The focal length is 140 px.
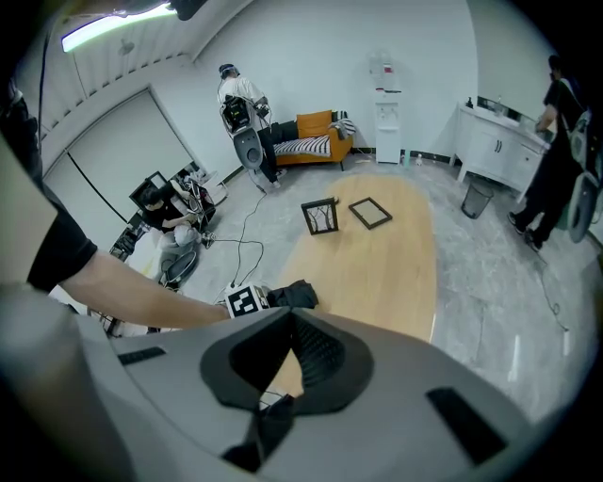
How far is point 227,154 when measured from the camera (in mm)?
2520

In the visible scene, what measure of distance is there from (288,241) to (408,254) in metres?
0.895

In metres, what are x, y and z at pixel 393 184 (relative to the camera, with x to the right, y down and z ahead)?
(0.472, -0.275, 0.586)

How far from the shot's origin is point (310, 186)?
1.582 metres

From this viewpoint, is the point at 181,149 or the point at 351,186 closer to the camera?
the point at 351,186

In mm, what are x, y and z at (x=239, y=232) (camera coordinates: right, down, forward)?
(-606, -102, 1477)

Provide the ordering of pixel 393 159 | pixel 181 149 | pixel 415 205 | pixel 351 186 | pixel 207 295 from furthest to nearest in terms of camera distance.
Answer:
1. pixel 181 149
2. pixel 393 159
3. pixel 207 295
4. pixel 351 186
5. pixel 415 205

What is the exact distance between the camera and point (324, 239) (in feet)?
1.727

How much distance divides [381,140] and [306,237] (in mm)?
1634

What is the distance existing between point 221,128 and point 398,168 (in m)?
3.106

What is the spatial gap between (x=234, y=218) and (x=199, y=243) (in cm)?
55.3

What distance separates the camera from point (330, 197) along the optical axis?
2.166 ft

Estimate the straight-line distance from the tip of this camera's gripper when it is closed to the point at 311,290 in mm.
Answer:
269

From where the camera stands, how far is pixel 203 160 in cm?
220.9

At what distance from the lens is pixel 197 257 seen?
1.472m

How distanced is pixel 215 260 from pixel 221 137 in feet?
8.309

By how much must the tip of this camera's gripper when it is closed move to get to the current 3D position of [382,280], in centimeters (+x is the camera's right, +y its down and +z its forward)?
(25.6, 5.9, 26.1)

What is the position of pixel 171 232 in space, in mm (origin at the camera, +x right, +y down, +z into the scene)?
(-1425, -109, 1334)

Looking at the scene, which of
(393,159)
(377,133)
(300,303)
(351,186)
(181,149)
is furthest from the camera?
(181,149)

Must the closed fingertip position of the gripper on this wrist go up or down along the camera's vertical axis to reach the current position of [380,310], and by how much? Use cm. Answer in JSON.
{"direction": "down", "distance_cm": 12.8}

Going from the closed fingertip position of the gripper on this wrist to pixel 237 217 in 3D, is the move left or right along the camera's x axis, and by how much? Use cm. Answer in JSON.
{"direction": "left", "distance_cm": 70.5}

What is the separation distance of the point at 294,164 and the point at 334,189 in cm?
173.2

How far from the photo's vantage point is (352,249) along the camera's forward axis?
463 millimetres

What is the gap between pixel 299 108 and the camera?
1603 mm

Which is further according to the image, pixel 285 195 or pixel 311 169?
pixel 311 169

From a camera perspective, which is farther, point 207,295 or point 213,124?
point 213,124

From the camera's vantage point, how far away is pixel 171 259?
145.8 cm
